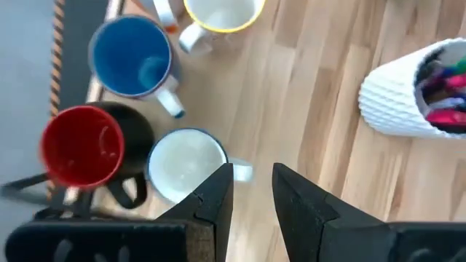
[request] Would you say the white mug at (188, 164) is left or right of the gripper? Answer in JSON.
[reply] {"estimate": "left"}
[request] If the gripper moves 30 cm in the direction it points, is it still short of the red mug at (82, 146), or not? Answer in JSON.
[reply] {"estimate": false}
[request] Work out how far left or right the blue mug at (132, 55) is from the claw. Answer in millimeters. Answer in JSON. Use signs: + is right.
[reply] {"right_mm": -145}
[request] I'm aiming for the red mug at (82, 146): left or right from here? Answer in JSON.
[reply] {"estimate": "left"}
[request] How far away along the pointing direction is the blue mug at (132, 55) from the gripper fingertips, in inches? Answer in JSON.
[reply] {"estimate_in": 8.9}
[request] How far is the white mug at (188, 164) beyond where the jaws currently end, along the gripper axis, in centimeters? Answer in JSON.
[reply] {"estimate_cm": 12.4}
